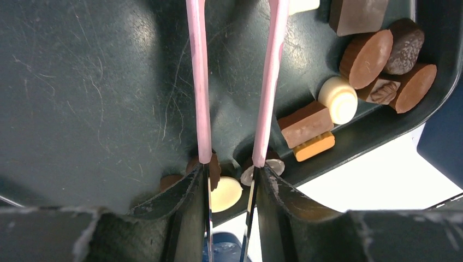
<question>How far in the gripper's pointing direction does the chocolate at pixel <405, 30> lie beyond the fingertips? (Unit: inches) Answer in JSON.</question>
<answer>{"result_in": 2.3}</answer>
<question>The dark tray at pixel <99, 134>, left of the hand or right of it? Answer in JSON.</question>
<answer>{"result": "left"}</answer>
<question>The gripper needs to line up with the chocolate at pixel <405, 30>; what side-to-side move does that take? (Unit: inches) Answer in JSON. Positive means right.</question>
<answer>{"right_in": 4.3}</answer>
